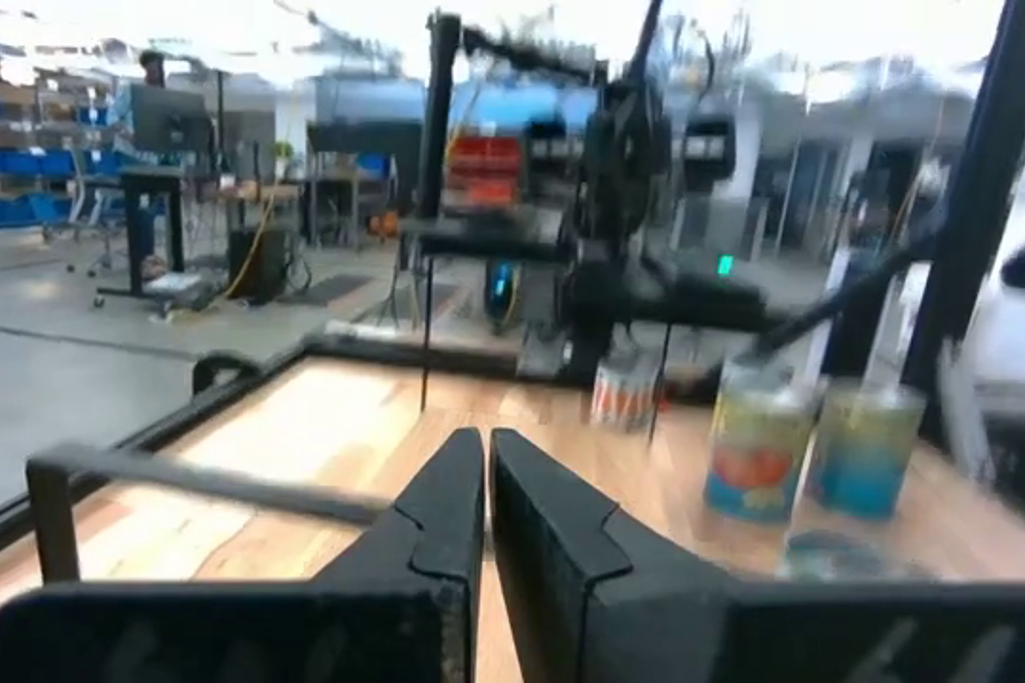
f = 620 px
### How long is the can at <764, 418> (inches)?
4

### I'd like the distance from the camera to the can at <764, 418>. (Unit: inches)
19

